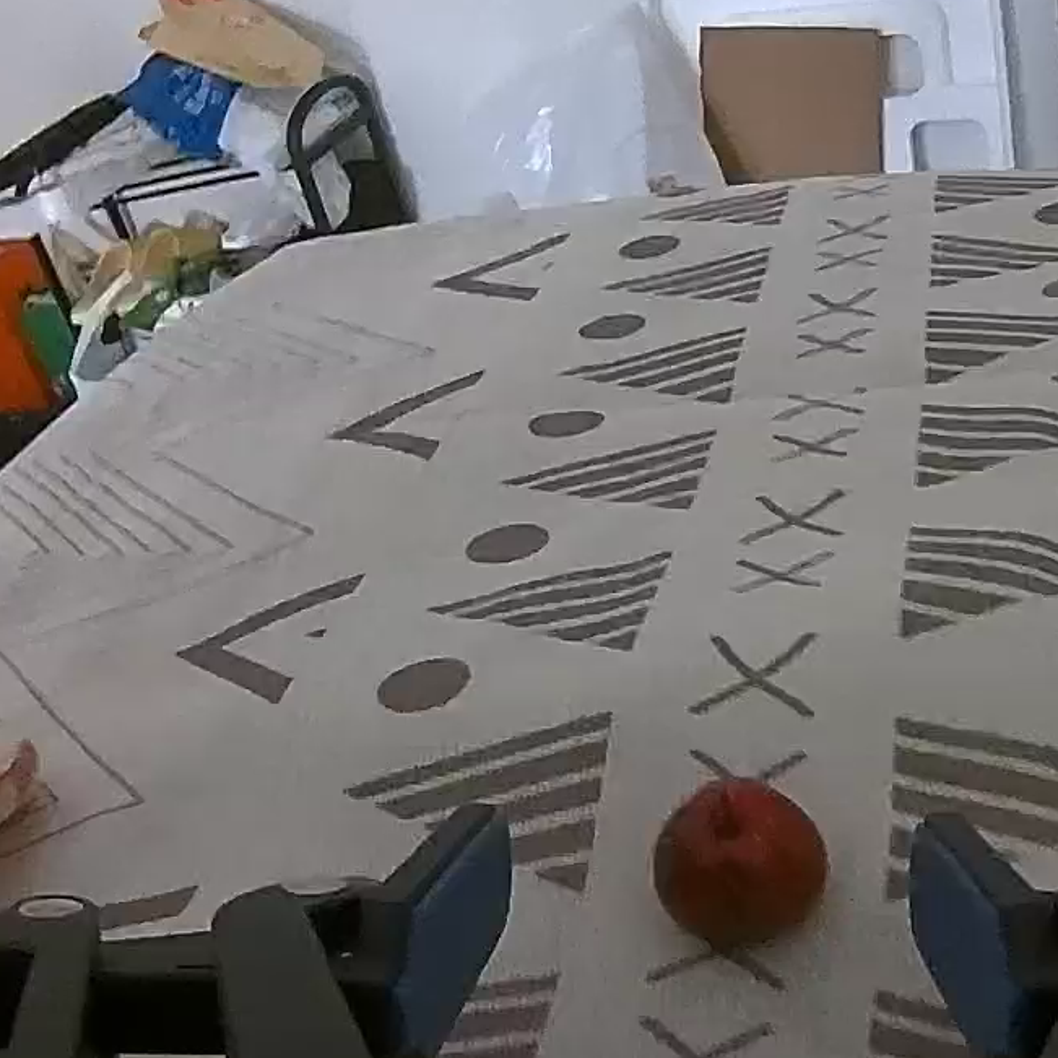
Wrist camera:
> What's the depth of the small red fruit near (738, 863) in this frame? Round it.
17 cm.
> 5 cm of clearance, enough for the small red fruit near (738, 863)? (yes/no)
Yes.
